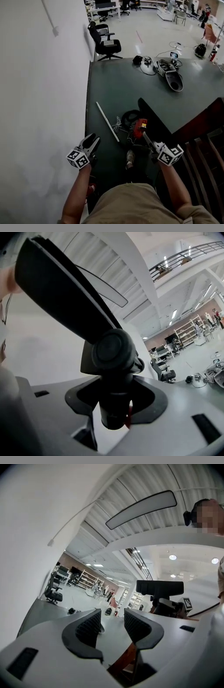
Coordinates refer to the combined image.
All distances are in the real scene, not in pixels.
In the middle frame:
Any idea how far the spot at column 60, row 362 is from the spot at column 123, row 318? Use a full sentence.
In the real scene, the spot at column 60, row 362 and the spot at column 123, row 318 are separated by 2.39 m, point to point.

I'd like the distance from the camera to the spot at column 152, row 360. Use a full sentence.
Relative to the camera, the spot at column 152, row 360 sits at a depth of 2.02 m.

Tell me how far into the scene the spot at column 123, row 318 sits, measured from the camera. Use a full sentence.
The distance from the camera to the spot at column 123, row 318 is 2.43 m.

